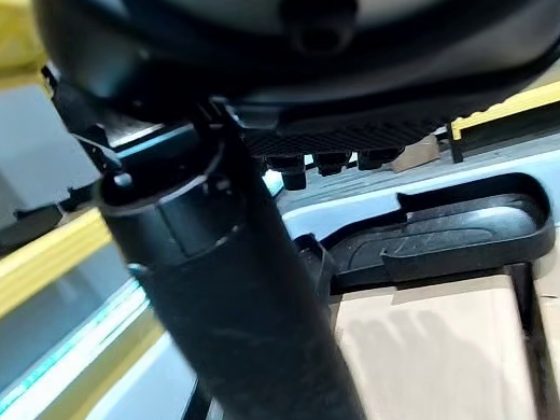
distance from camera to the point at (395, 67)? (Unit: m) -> Approximately 0.049 m
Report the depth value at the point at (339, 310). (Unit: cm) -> Approximately 37.6 cm
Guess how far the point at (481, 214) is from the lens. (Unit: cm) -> Approximately 36.3 cm
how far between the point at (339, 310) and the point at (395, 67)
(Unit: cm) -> Approximately 36.0 cm
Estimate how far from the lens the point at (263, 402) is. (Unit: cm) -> Approximately 7.2 cm
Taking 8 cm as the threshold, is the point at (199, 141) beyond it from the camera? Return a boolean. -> False
